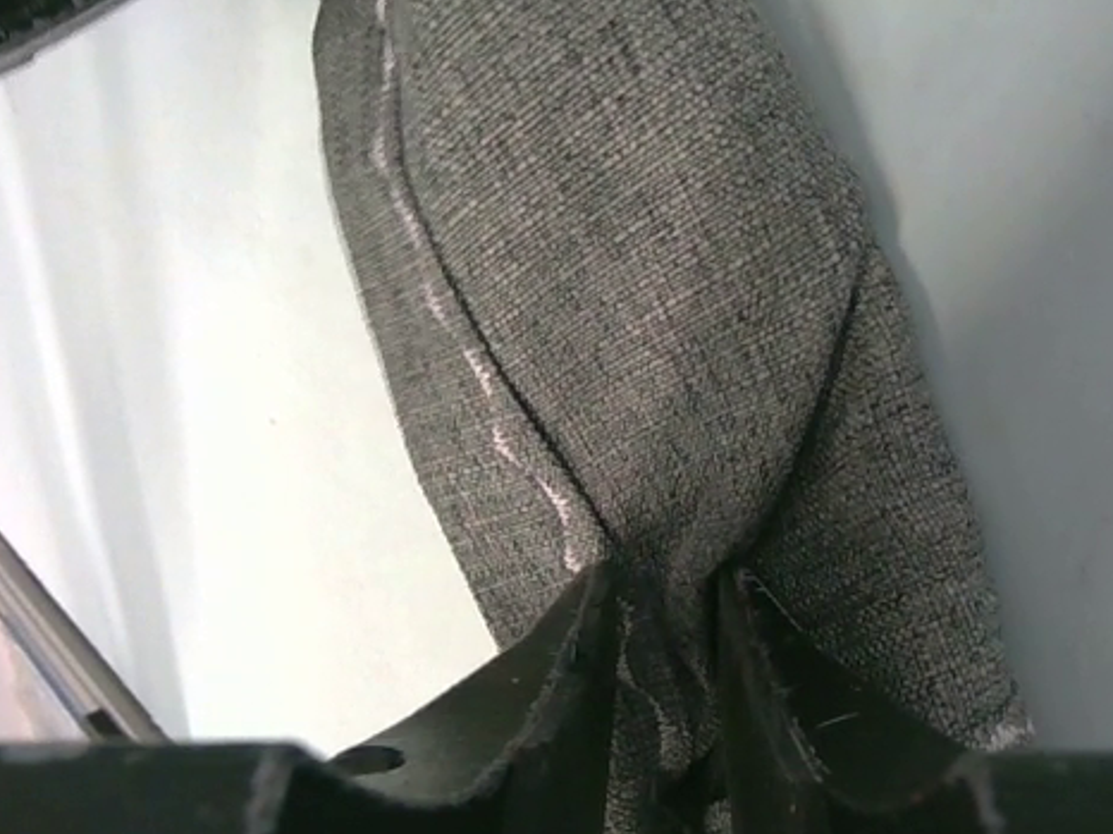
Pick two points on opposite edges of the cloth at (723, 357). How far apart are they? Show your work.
True span ≈ 8.4 cm
Edge pixels: (420, 474), (897, 290)
Span in pixels = sqrt((897 - 420)^2 + (474 - 290)^2) = 511 px
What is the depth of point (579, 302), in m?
0.140
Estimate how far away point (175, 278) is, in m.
0.307
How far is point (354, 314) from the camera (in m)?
0.242
